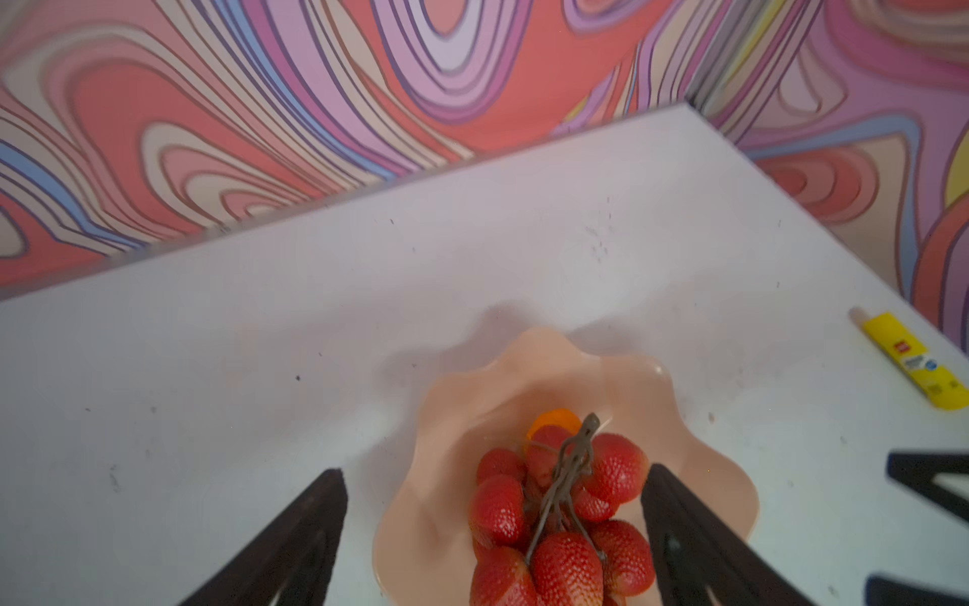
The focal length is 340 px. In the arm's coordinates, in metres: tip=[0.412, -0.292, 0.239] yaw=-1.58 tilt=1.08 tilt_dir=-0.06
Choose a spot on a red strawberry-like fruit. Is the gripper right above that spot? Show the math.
Red strawberry-like fruit: at (567, 569)
Going straight down, the gripper lands at: (460, 532)
Error right in the image ≈ 0.051 m
Error up in the image ≈ -0.019 m
Image right, in the arm's axes = (cos(yaw), sin(yaw)) = (cos(-1.58), sin(-1.58)) = (-0.009, -1.000)
Image up, in the arm's axes = (-sin(yaw), cos(yaw)) = (1.000, -0.009)
Move = error right * image right + error up * image up = 0.051 * (-0.009, -1.000) + (-0.019) * (1.000, -0.009) = (-0.019, -0.051) m
New position = tip + move = (0.412, -0.292) + (-0.019, -0.051) = (0.393, -0.343) m
Distance to move = sqrt((-0.019)^2 + (-0.051)^2) = 0.054 m
Lined up (within 0.02 m)? 0.054 >= 0.02, so no
